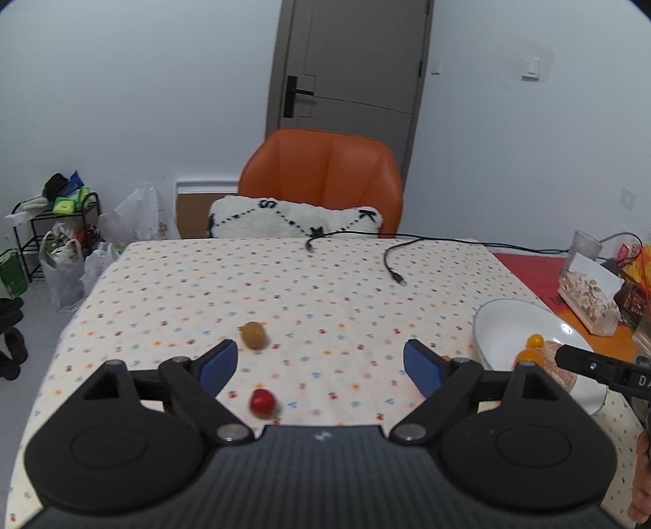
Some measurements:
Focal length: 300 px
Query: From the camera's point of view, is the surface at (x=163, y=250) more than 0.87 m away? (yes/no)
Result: no
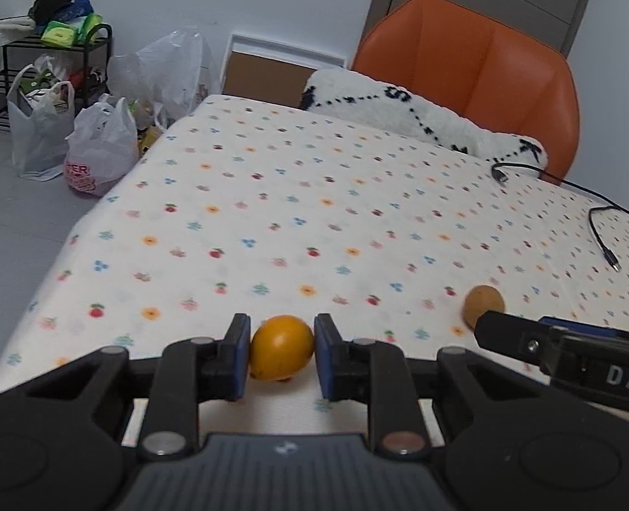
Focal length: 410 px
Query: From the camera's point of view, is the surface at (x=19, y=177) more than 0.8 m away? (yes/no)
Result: yes
